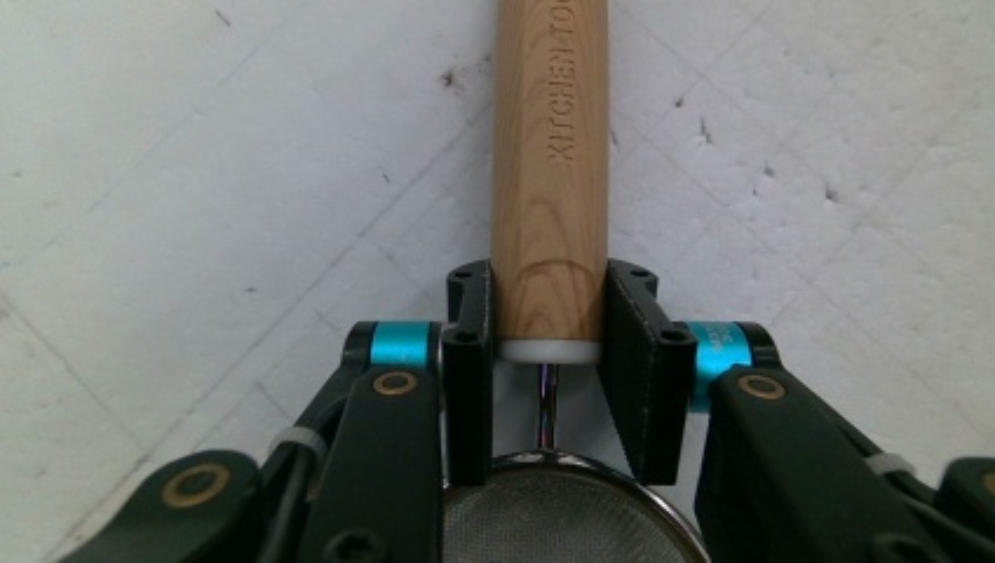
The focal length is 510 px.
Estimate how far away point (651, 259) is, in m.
0.112
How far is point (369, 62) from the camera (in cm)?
12.0
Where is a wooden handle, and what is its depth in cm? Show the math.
Position in the image: (550, 87)
Opposite edges: (493, 181), (606, 181)
Apparent size = 606 - 493 = 113 px
Physical size ≈ 1.9 cm
Distance from the camera = focal length * physical size / apparent size = 510 * 1.9 / 113 = 8.6 cm
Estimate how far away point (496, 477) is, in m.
0.090
